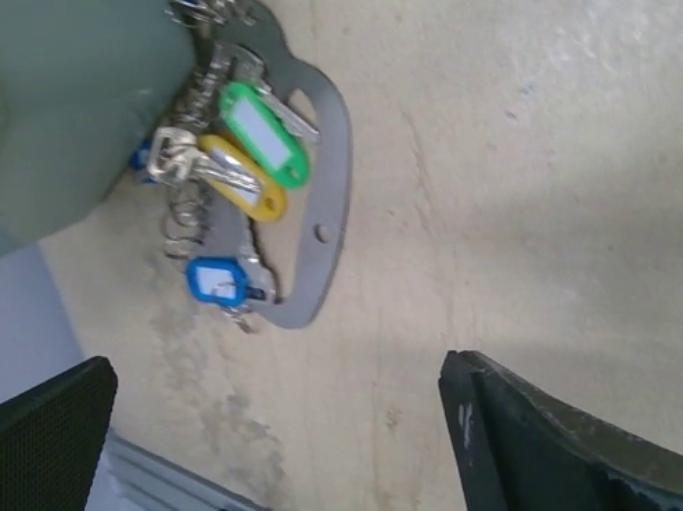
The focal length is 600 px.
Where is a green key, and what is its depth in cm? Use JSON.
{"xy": [254, 123], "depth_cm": 24.0}
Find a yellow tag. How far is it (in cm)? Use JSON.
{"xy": [266, 202], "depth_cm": 26.0}
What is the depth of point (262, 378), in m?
0.323
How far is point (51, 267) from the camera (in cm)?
49.4
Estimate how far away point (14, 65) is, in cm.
19.1
